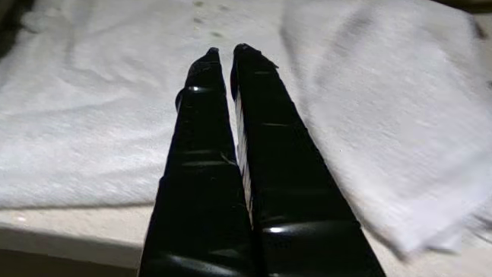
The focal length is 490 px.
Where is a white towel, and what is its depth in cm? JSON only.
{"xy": [428, 154], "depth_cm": 34.4}
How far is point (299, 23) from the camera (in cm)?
42.9
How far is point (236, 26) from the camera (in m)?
0.460
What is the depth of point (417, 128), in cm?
34.7
